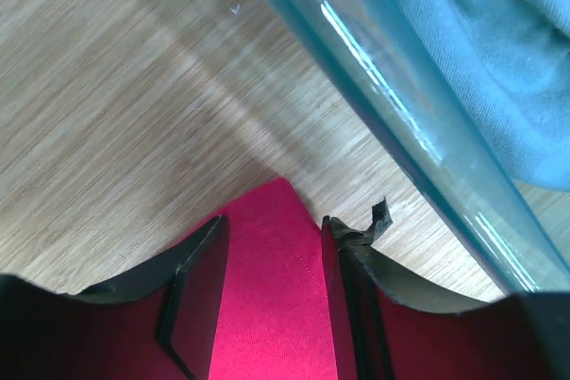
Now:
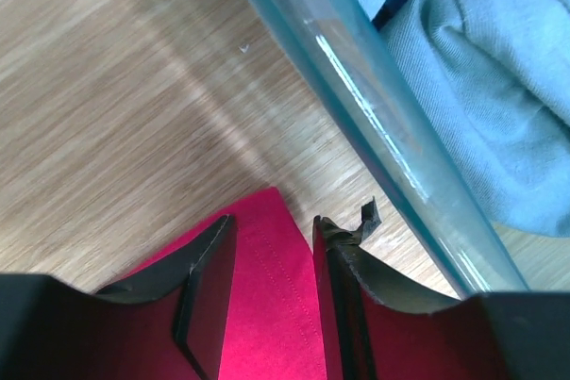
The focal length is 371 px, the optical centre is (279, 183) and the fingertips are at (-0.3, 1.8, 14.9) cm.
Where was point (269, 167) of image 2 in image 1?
[272, 137]
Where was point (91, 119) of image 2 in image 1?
[79, 98]
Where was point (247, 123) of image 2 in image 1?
[245, 92]
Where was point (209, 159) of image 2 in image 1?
[207, 133]
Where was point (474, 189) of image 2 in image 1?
[494, 146]
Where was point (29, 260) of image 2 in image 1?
[35, 248]
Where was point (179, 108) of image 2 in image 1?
[171, 80]
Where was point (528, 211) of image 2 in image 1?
[555, 167]
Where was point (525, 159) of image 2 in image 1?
[551, 110]
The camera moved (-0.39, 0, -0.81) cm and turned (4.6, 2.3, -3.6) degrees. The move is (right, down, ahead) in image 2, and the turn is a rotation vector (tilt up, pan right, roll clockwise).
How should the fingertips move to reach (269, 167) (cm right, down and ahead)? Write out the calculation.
Same point in image 1: (272, 137)
Lens distortion: small
Corrected for the turn = (272, 137) rotated by (-4.6, -2.3, 3.6) degrees = (259, 166)
Disparity in x = 259 − 269 = -10 px
Pixels from centre = 259 − 279 = -20 px
Depth = (focal length × move right − pixels from centre × move ahead) / disparity = (371 × (-0.39) − (-20) × (-0.81)) / (-10) = (-144.69 − 16.2) / (-10) = -160.89 / (-10) = 16.1 cm
Right of the camera = (x − centre x) × depth / focal length = (269 − 279) × 16.1 / 371 = -0.4 cm
Down from the camera = (y − centre y) × depth / focal length = (167 − 183) × 16.1 / 371 = -0.7 cm
Offset = (right, down, depth) − fingertips = (-0.4, -0.7, 16.1) − (-0.3, 1.8, 14.9) = (-0.1, -2.5, 1.2) cm
If I closed now, would that point be between the fingertips? no
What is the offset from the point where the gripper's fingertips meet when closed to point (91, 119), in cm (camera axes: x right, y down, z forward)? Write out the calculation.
Same point in image 1: (79, 98)
Lens distortion: small
Corrected for the turn = (79, 98) rotated by (-4.6, -2.3, 3.6) degrees = (68, 114)
Disparity in x = 68 − 91 = -23 px
Pixels from centre = 68 − 279 = -211 px
Depth = (focal length × move right − pixels from centre × move ahead) / disparity = (371 × (-0.39) − (-211) × (-0.81)) / (-23) = (-144.69 − 170.91) / (-23) = -315.6 / (-23) = 13.7 cm
Right of the camera = (x − centre x) × depth / focal length = (91 − 279) × 13.7 / 371 = -6.9 cm
Down from the camera = (y − centre y) × depth / focal length = (119 − 183) × 13.7 / 371 = -2.4 cm
Offset = (right, down, depth) − fingertips = (-6.9, -2.4, 13.7) − (-0.3, 1.8, 14.9) = (-6.6, -4.2, -1.2) cm
If I closed now, would that point be between the fingertips? no
